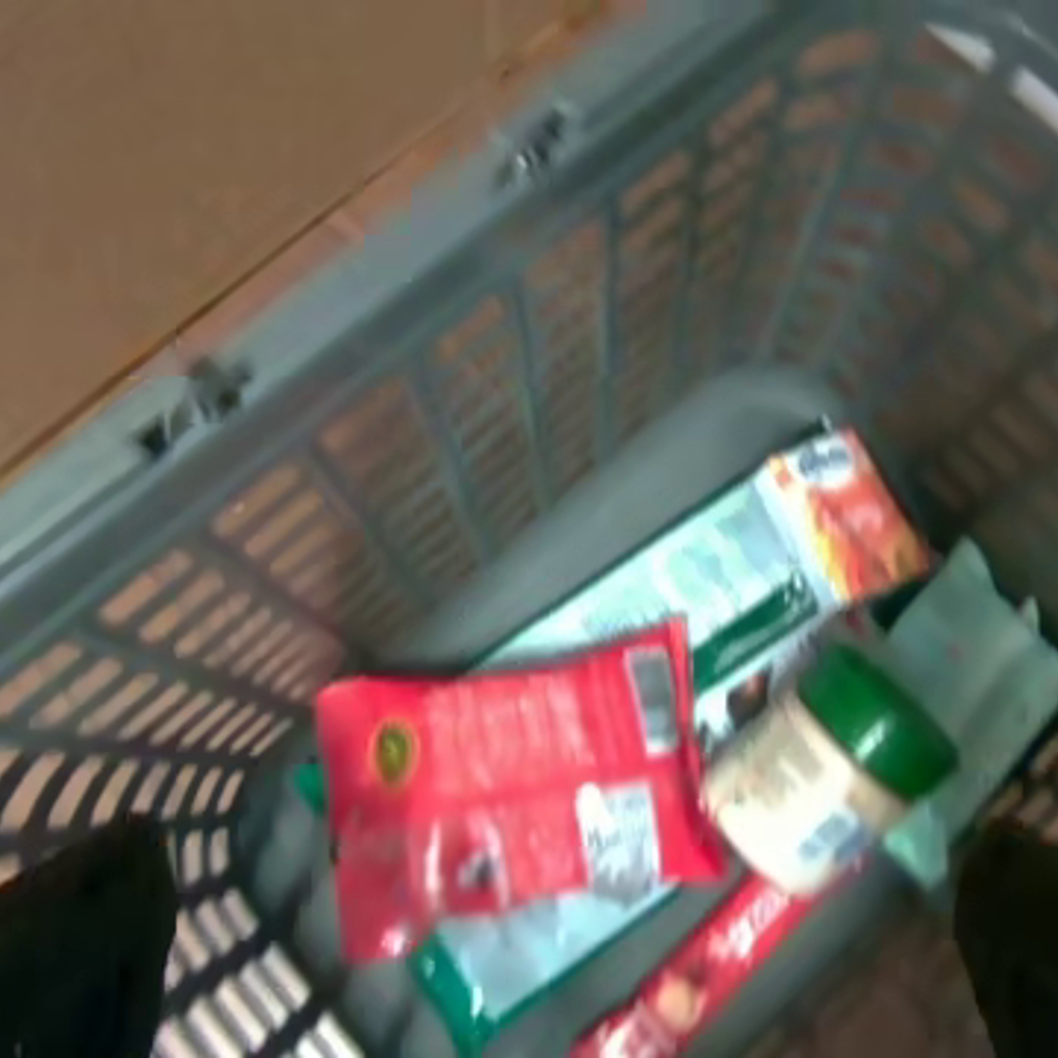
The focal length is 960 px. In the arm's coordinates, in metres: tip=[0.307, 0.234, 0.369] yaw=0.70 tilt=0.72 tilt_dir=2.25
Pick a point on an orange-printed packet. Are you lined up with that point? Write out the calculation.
Orange-printed packet: at (824, 489)
Going straight down, the gripper lands at: (538, 811)
Gap right in the picture ≈ 0.127 m
Gap up in the picture ≈ 0.141 m
Picture right, in the arm's axes = (cos(yaw), sin(yaw)) = (cos(0.70), sin(0.70)) = (0.765, 0.644)
Picture up, in the arm's axes = (-sin(yaw), cos(yaw)) = (-0.644, 0.765)
Move = gap right × picture right + gap up × picture up = 0.127 × (0.765, 0.644) + 0.141 × (-0.644, 0.765) = (0.006, 0.190) m
New position = tip + move = (0.307, 0.234) + (0.006, 0.190) = (0.313, 0.424) m
Length of the move = √(0.006² + 0.190²) = 0.190 m
Lined up (within 0.02 m)? 0.190 ≥ 0.02, so no
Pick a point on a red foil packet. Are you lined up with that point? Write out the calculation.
Red foil packet: at (509, 777)
Going straight down, the gripper lands at: (538, 811)
Gap right in the picture ≈ -0.012 m
Gap up in the picture ≈ 0.014 m
Picture right, in the arm's axes = (cos(yaw), sin(yaw)) = (cos(0.70), sin(0.70)) = (0.765, 0.644)
Picture up, in the arm's axes = (-sin(yaw), cos(yaw)) = (-0.644, 0.765)
Move = gap right × picture right + gap up × picture up = -0.012 × (0.765, 0.644) + 0.014 × (-0.644, 0.765) = (-0.018, 0.003) m
New position = tip + move = (0.307, 0.234) + (-0.018, 0.003) = (0.289, 0.237) m
Length of the move = √((-0.018)² + 0.003²) = 0.018 m
Lined up (within 0.02 m)? 0.018 < 0.02, so yes
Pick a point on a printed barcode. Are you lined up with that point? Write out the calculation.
Printed barcode: at (648, 662)
Going straight down, the gripper lands at: (538, 811)
Gap right in the picture ≈ 0.046 m
Gap up in the picture ≈ 0.063 m
Picture right, in the arm's axes = (cos(yaw), sin(yaw)) = (cos(0.70), sin(0.70)) = (0.765, 0.644)
Picture up, in the arm's axes = (-sin(yaw), cos(yaw)) = (-0.644, 0.765)
Move = gap right × picture right + gap up × picture up = 0.046 × (0.765, 0.644) + 0.063 × (-0.644, 0.765) = (-0.005, 0.078) m
New position = tip + move = (0.307, 0.234) + (-0.005, 0.078) = (0.302, 0.312) m
Length of the move = √((-0.005)² + 0.078²) = 0.078 m
Lined up (within 0.02 m)? 0.078 ≥ 0.02, so no
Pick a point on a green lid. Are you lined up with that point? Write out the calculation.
Green lid: at (862, 706)
Going straight down, the gripper lands at: (538, 811)
Gap right in the picture ≈ 0.121 m
Gap up in the picture ≈ 0.040 m
Picture right, in the arm's axes = (cos(yaw), sin(yaw)) = (cos(0.70), sin(0.70)) = (0.765, 0.644)
Picture up, in the arm's axes = (-sin(yaw), cos(yaw)) = (-0.644, 0.765)
Move = gap right × picture right + gap up × picture up = 0.121 × (0.765, 0.644) + 0.040 × (-0.644, 0.765) = (0.067, 0.109) m
New position = tip + move = (0.307, 0.234) + (0.067, 0.109) = (0.374, 0.343) m
Length of the move = √(0.067² + 0.109²) = 0.128 m
Lined up (within 0.02 m)? 0.128 ≥ 0.02, so no
